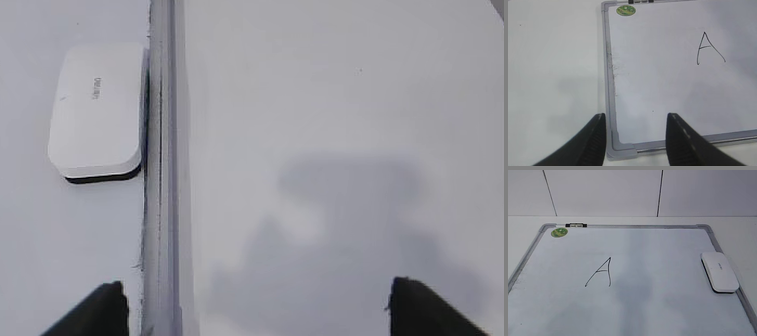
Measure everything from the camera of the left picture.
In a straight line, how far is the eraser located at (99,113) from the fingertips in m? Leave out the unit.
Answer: 0.293
